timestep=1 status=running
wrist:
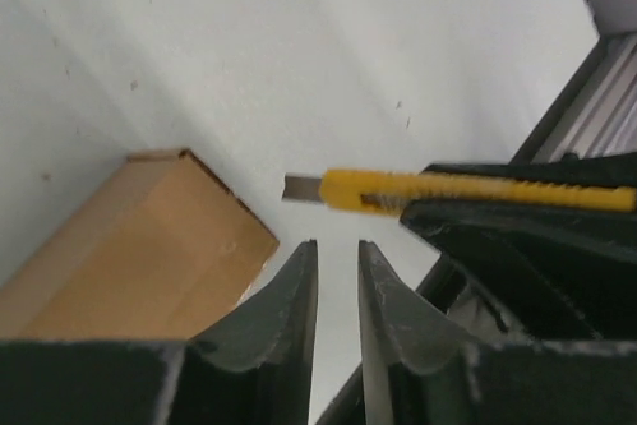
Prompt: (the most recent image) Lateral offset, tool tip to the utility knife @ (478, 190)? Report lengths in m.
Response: right: 0.049 metres

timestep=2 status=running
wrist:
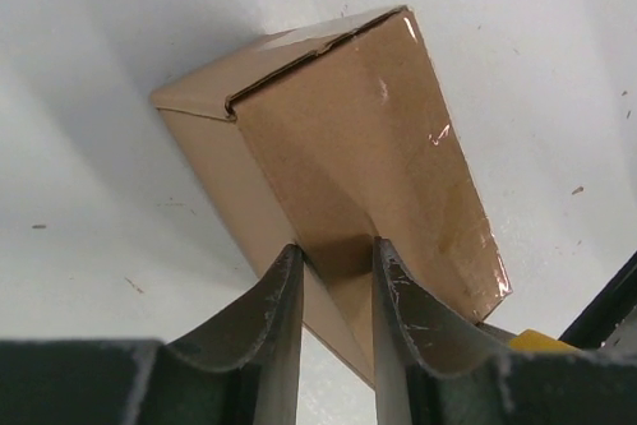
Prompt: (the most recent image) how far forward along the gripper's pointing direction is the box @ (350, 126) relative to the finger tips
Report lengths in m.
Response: approximately 0.016 metres

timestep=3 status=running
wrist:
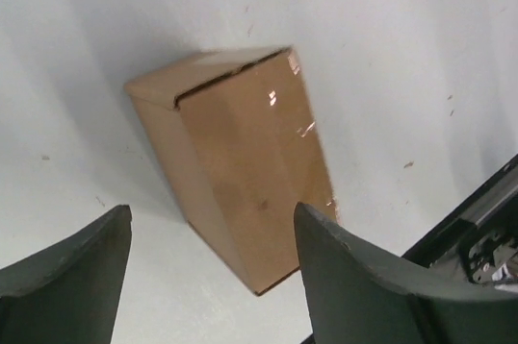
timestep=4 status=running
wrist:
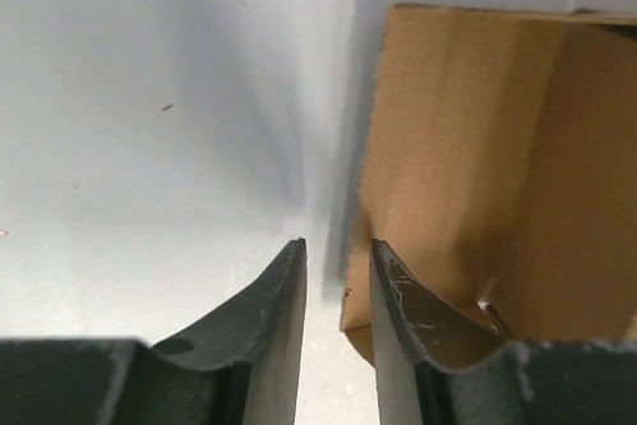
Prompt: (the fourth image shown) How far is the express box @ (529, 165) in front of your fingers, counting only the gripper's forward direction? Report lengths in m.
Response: approximately 0.026 metres

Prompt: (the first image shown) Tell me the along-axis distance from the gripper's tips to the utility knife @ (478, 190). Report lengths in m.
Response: approximately 0.026 metres

